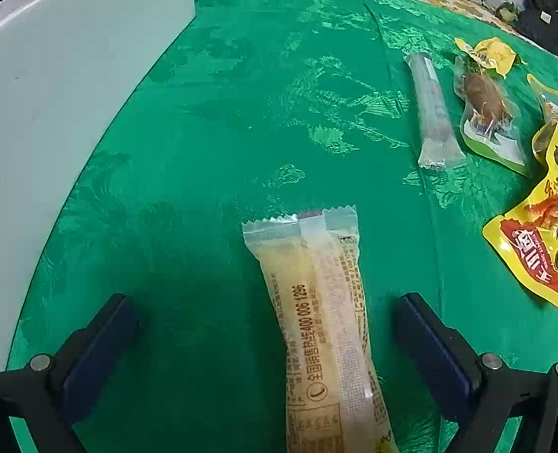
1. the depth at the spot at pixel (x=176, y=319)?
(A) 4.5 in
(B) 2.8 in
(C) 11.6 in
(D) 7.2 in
A
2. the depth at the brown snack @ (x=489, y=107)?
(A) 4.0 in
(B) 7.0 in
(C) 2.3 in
B
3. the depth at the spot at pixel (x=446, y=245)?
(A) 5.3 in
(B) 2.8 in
A
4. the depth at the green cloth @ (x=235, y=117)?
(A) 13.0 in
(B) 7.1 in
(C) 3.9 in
B
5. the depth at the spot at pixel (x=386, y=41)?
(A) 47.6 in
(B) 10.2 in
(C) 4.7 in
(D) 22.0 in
B
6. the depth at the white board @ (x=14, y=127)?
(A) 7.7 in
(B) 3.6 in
B
